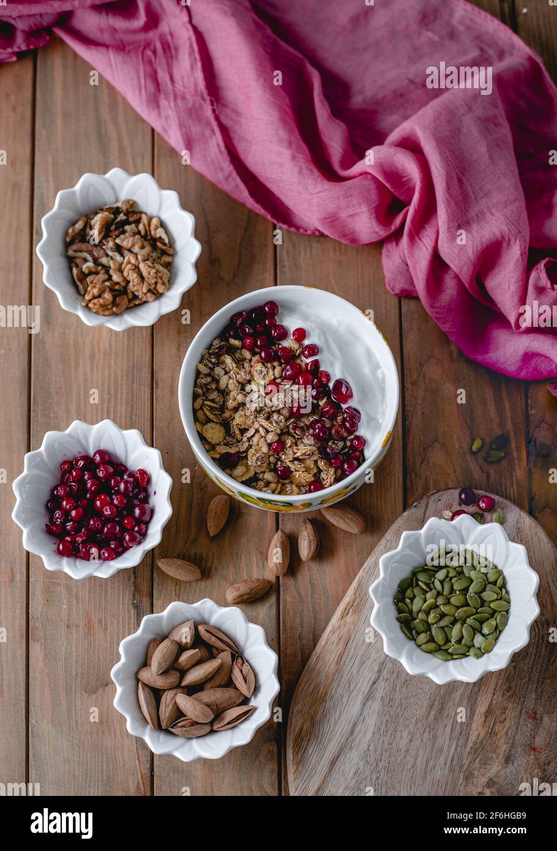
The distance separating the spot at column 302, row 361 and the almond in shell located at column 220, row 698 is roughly 0.235 m.
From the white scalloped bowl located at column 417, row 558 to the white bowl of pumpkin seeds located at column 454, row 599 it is 0.037 m.
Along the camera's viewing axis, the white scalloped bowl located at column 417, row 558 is 0.797 m out.
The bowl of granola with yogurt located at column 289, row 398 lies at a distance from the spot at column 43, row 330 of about 0.196 m.
